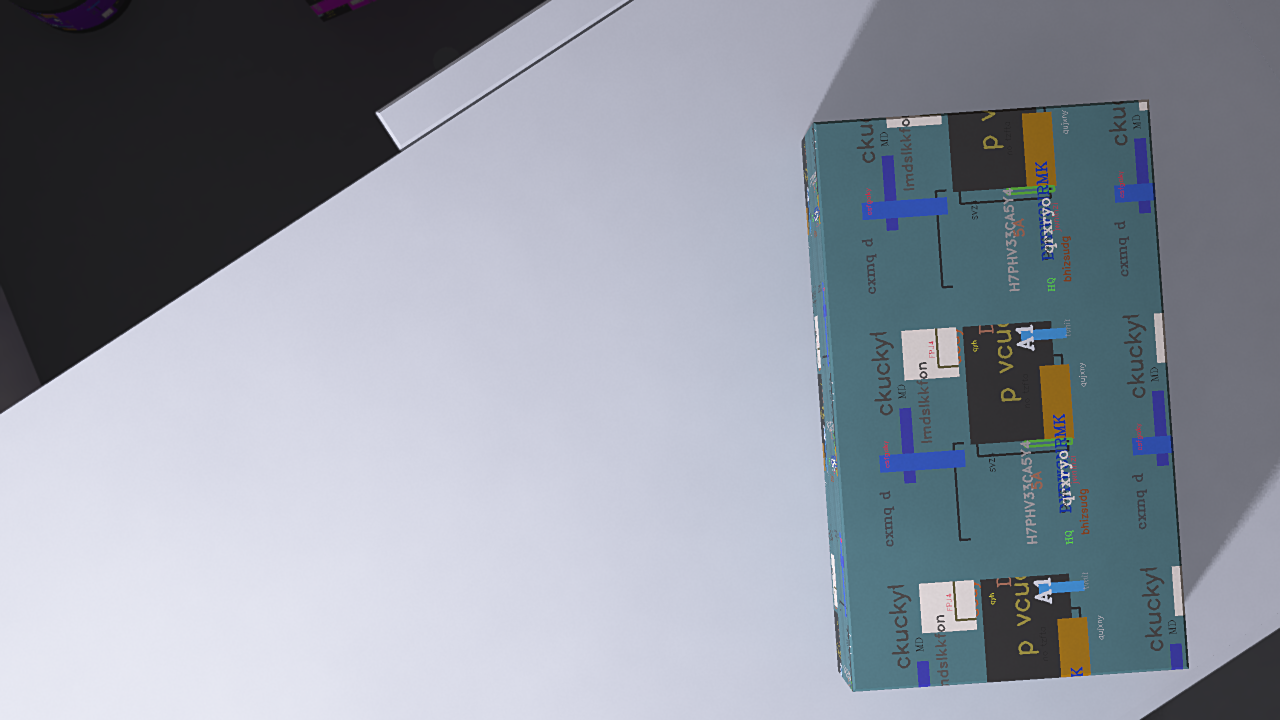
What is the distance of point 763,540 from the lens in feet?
2.956

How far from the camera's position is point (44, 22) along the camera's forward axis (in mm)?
1485

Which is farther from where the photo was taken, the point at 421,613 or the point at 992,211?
the point at 421,613

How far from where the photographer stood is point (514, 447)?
0.901 metres

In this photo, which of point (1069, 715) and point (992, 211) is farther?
point (1069, 715)

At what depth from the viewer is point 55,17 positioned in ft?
4.741

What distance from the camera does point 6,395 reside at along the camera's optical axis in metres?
1.412

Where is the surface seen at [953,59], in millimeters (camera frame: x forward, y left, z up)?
(903, -97, 93)

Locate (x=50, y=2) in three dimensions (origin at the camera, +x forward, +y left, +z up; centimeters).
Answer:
(141.6, 28.7, 17.4)

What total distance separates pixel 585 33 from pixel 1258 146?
0.696ft

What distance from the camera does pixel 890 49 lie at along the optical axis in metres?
0.903

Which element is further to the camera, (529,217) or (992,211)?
(529,217)

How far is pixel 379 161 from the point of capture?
150.9 cm

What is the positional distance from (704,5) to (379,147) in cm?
62.6

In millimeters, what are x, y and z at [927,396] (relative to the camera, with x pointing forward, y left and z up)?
(837, -83, -11)

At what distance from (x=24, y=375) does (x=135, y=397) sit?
592 millimetres

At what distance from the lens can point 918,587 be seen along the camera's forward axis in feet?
2.745

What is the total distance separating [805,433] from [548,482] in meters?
0.081

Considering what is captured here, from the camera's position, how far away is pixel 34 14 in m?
1.445

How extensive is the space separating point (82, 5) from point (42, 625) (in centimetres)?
60.0
